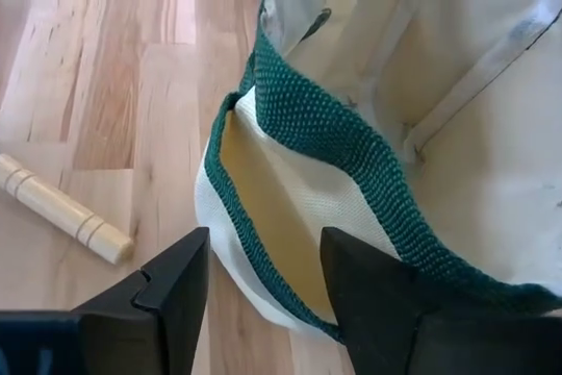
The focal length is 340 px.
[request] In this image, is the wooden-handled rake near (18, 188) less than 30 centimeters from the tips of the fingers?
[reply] Yes.
